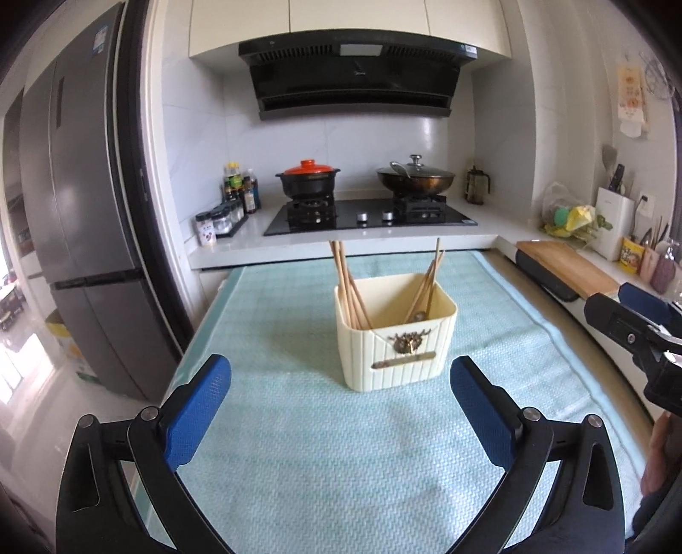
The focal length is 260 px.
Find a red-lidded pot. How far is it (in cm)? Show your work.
Position in the image: (311, 180)
Edge pixels: (281, 182), (335, 176)
Size in the image = sqrt((335 - 281)^2 + (182 - 176)^2) = 54 px
Physical size ≈ 20.0 cm
Distance = focal length * physical size / size in the image = 260 * 20.0 / 54 = 96.3 cm
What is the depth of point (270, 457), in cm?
28.0
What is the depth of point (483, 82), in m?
0.85
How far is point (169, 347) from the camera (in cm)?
85.0
